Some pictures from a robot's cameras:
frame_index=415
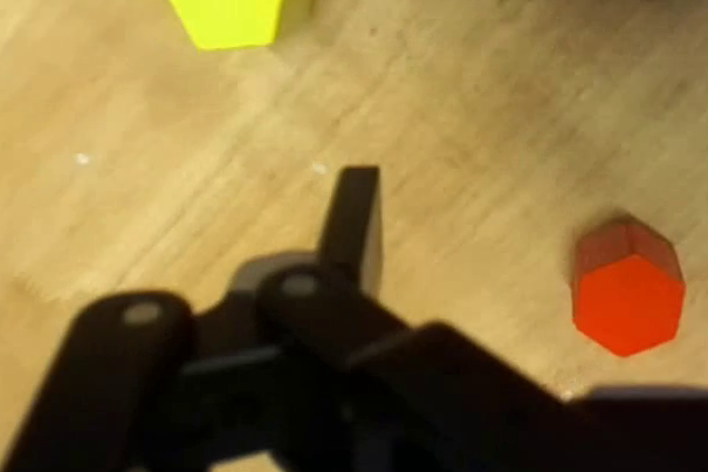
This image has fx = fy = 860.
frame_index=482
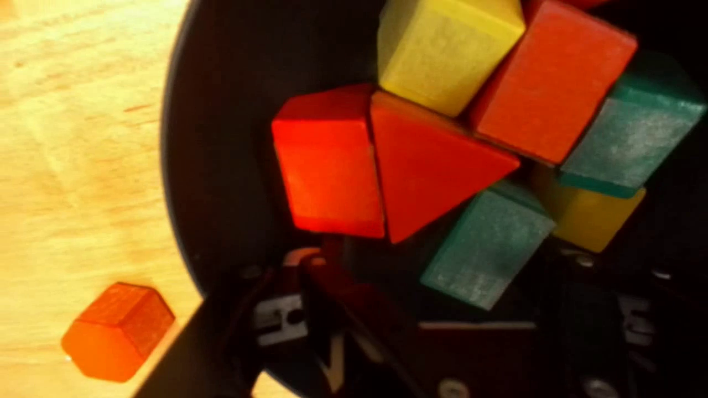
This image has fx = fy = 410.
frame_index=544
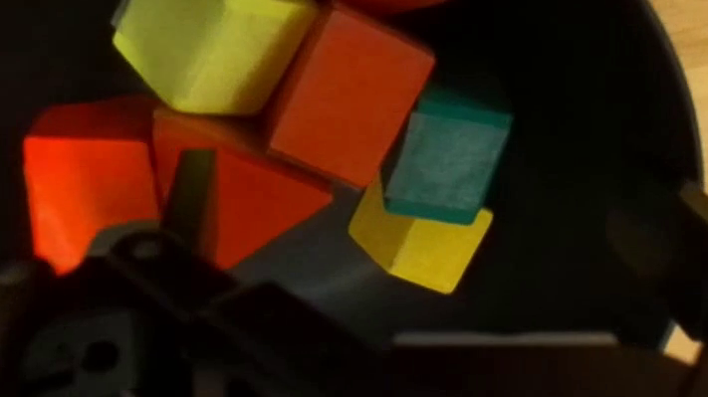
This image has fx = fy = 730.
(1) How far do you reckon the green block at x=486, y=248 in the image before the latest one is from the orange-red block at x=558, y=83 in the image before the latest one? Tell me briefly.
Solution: Straight line: 2.1 inches.
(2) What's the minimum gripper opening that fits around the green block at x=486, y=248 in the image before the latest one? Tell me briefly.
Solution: Best guess: 1.1 inches.
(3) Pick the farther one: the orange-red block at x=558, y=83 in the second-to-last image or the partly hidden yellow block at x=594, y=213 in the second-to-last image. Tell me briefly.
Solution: Looks like the partly hidden yellow block.
